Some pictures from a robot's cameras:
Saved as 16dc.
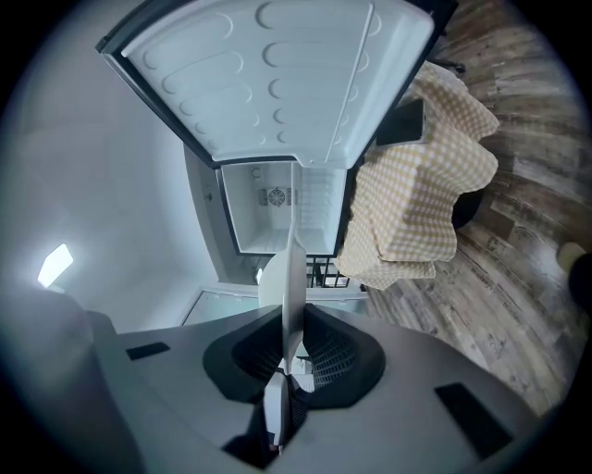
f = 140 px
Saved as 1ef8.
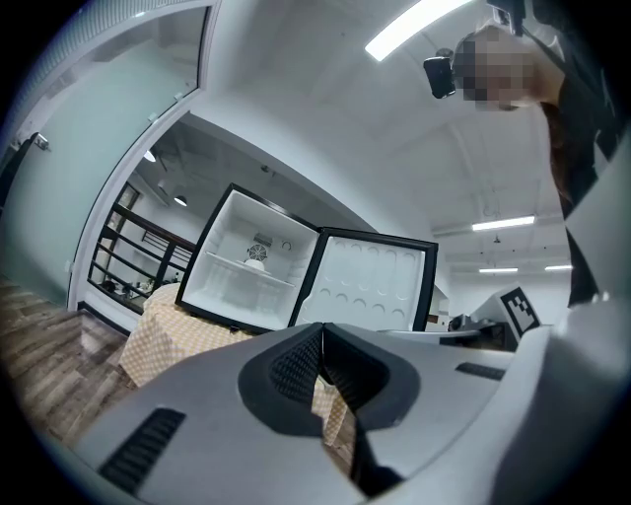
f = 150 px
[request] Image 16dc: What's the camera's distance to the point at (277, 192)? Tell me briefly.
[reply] About 66.1 centimetres.
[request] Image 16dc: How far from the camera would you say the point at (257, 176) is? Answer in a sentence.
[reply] I'd say 62.4 centimetres.
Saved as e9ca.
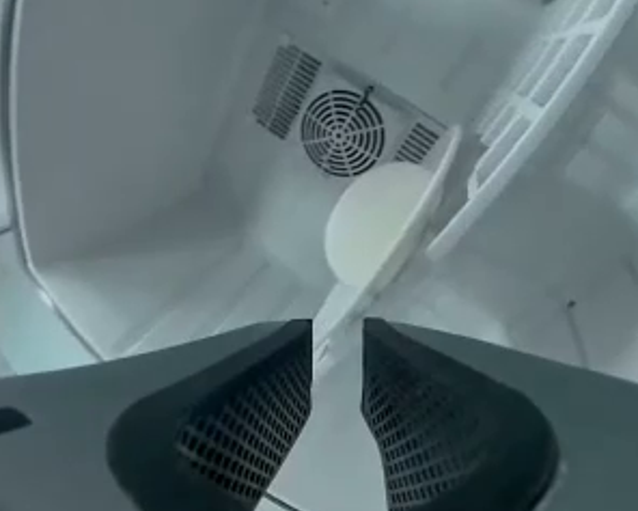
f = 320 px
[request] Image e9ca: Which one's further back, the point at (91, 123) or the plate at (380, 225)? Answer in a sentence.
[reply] The more distant is the point at (91, 123).
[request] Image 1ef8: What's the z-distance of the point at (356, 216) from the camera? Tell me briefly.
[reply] Maybe 207.6 centimetres.
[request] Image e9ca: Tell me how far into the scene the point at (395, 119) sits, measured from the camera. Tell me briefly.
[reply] About 25.7 centimetres.
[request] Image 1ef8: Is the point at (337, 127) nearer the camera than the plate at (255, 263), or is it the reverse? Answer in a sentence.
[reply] The plate at (255, 263) is nearer.
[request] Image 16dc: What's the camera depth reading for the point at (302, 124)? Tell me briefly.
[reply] 25.0 centimetres, roughly.
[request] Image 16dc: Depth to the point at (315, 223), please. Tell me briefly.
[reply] Around 75.3 centimetres.
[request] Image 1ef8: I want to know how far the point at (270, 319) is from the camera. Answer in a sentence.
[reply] I'd say 58.4 centimetres.
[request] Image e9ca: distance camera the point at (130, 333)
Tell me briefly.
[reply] About 26.4 centimetres from the camera.
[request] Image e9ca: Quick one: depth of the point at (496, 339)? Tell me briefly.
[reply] About 32.9 centimetres.
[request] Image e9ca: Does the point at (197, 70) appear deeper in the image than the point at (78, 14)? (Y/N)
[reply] Y
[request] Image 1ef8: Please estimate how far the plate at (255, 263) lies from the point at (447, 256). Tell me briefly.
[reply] Around 603.2 centimetres, point to point.
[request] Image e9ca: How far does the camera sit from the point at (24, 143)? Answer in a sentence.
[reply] I'd say 16.6 centimetres.
